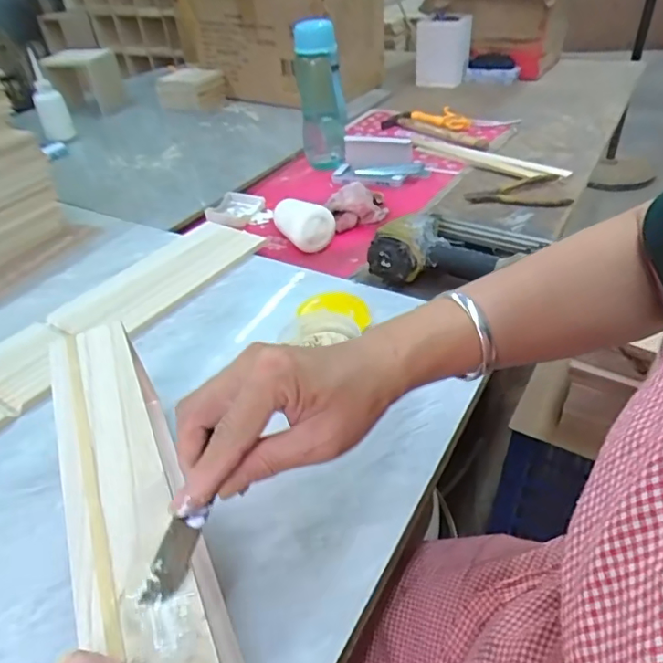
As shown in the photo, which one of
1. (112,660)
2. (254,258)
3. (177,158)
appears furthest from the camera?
(177,158)

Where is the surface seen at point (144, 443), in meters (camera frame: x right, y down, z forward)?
(-0.117, 0.070, 0.324)

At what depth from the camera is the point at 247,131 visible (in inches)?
46.05

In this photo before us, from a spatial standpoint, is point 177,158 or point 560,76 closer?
point 177,158

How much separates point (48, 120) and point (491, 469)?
1.237 meters

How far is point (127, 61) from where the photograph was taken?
6.604 ft

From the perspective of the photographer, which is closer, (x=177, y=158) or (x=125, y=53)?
(x=177, y=158)

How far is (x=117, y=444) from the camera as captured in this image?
327mm

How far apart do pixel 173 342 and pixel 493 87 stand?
112.7 centimetres

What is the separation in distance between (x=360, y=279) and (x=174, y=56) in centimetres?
178.1

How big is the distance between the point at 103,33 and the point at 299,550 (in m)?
2.351

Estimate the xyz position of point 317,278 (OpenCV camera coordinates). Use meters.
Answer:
(-0.018, -0.067, 0.649)

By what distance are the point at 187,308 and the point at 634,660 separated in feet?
1.805

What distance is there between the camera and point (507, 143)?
1.008 meters

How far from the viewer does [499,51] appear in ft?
4.349

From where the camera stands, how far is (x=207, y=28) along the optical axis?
1270 mm

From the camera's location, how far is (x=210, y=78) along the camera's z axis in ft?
4.250

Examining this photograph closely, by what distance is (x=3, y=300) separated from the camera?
0.655 meters

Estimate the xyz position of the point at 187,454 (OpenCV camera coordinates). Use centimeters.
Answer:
(-7.7, 6.6, 27.7)

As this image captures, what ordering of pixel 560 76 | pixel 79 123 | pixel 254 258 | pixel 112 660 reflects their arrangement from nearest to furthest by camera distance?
pixel 112 660
pixel 254 258
pixel 79 123
pixel 560 76

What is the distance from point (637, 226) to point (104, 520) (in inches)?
14.61

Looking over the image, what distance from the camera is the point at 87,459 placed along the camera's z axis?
31.8cm

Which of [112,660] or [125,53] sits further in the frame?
[125,53]
